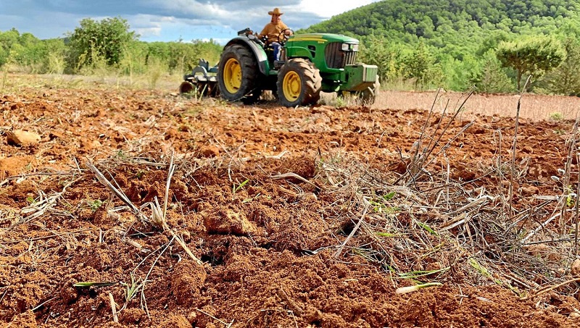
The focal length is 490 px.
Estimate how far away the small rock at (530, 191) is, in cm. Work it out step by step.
Endpoints: (520, 192), (538, 189)
Real size ≈ 14.7 cm
Size in the image = √((538 - 520)² + (192 - 189)²) = 18 px
Depth = focal length · real size / size in the image = 490 · 14.7 / 18 = 400.2 cm
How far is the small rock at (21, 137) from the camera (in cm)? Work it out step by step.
Endpoints: (7, 136), (40, 139)
Real size ≈ 34.7 cm
Size in the image = √((40 - 7)² + (139 - 136)²) = 33 px
Depth = focal length · real size / size in the image = 490 · 34.7 / 33 = 515.2 cm
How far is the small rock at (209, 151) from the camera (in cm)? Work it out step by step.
Endpoints: (199, 151), (219, 151)
Real size ≈ 17.8 cm
Size in the image = 219 - 199 = 20 px
Depth = focal length · real size / size in the image = 490 · 17.8 / 20 = 436.1 cm
